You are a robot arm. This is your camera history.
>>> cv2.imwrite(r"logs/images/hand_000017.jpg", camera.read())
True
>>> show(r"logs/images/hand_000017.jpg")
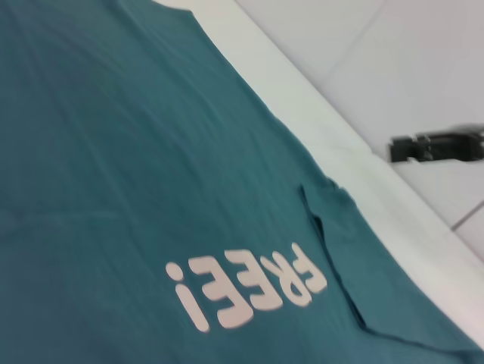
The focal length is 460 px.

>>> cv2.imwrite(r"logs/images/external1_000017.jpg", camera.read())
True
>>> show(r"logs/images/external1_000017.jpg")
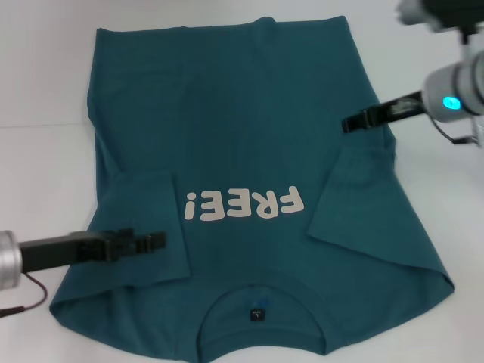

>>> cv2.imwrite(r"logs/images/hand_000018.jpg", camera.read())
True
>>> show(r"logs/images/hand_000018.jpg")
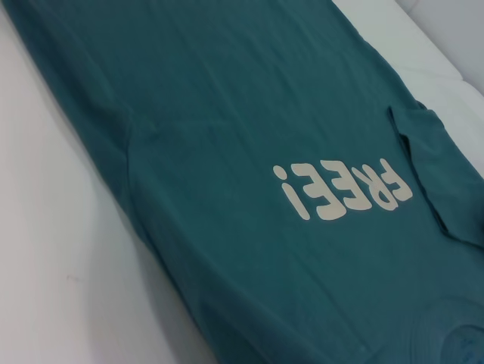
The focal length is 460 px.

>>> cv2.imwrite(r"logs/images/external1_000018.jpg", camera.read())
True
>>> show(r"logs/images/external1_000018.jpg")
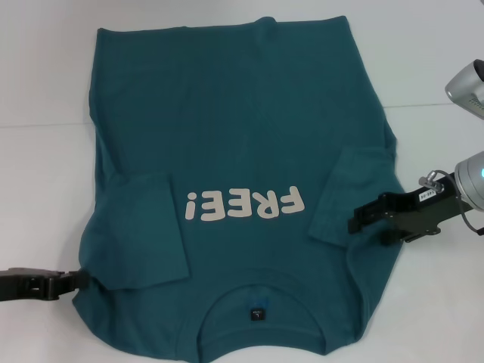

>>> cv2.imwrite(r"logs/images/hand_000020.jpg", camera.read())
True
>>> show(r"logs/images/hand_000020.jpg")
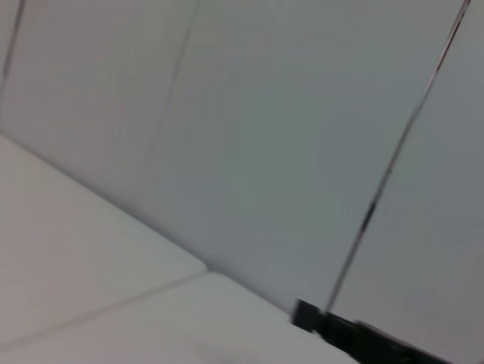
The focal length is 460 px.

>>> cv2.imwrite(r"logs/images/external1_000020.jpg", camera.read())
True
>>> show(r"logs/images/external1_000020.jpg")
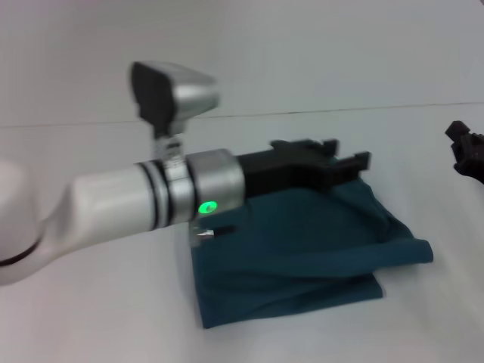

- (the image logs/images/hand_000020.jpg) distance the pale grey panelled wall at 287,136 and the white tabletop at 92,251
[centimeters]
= 32.4
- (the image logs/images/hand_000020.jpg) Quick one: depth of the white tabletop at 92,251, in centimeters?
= 61.5
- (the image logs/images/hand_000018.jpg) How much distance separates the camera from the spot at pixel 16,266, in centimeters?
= 21.1
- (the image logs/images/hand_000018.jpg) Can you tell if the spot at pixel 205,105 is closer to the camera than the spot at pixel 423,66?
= Yes.
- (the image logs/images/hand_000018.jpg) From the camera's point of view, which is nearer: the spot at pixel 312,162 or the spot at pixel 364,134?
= spot at pixel 312,162
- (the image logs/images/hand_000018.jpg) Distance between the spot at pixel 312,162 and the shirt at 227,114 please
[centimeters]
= 8.4
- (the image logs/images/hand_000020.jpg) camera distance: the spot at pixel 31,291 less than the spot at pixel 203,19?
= Yes.
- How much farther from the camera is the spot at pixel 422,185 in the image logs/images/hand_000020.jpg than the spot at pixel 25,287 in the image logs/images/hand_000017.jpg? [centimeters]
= 38.0
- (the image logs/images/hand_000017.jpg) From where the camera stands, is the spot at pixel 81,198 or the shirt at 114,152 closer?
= spot at pixel 81,198
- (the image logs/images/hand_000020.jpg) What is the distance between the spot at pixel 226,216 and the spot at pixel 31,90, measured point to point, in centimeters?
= 50.2
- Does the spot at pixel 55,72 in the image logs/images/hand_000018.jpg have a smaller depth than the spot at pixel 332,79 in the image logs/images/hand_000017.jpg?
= Yes.
